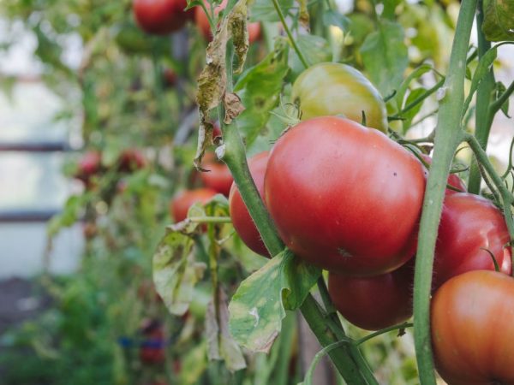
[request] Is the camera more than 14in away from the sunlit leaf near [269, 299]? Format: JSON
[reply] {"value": true}
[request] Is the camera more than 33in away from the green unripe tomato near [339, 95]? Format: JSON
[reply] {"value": false}
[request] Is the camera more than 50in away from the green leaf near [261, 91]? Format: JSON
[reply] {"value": false}
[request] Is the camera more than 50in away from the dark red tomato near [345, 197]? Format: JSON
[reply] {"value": false}
